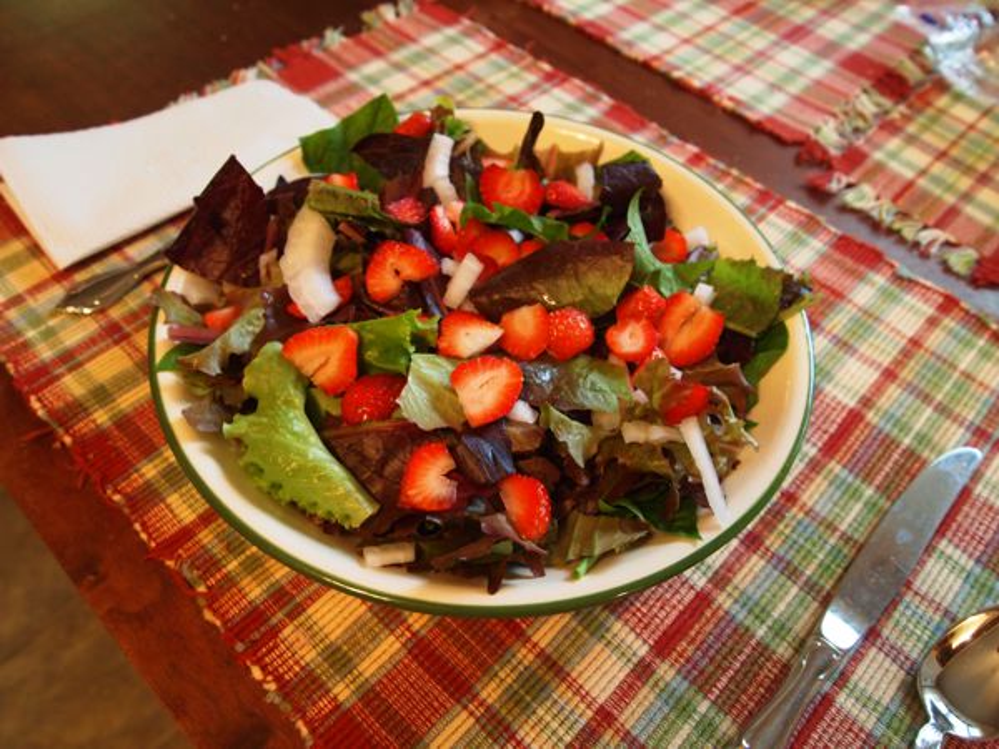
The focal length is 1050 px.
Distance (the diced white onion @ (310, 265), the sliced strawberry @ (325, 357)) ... 2 inches
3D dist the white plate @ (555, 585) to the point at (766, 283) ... 7 inches
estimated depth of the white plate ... 15 inches
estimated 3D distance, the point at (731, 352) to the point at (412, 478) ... 6 inches
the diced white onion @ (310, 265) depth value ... 18 inches
